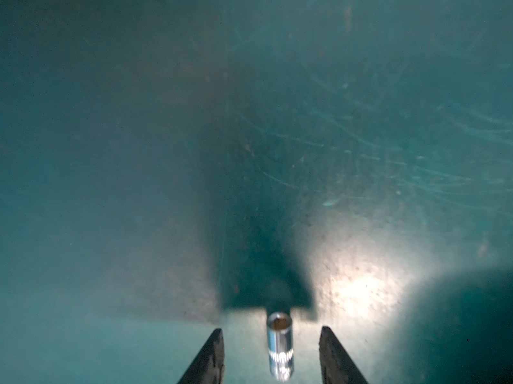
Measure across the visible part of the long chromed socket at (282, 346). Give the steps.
Actual size ≈ 1.1 cm
Edges: (267, 347), (292, 346)
Apparent size = sqrt((292 - 267)^2 + (347 - 346)^2) = 25 px
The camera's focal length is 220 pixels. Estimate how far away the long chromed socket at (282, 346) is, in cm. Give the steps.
Distance from the camera = focal length * actual size / apparent size = 220 * 1.1 / 25 = 9.7 cm
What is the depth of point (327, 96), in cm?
7.8
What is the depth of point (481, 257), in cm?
9.4
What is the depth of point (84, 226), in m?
0.090
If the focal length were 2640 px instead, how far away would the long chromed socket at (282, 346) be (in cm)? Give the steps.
Distance from the camera = focal length * actual size / apparent size = 2640 * 1.1 / 25 = 116.2 cm
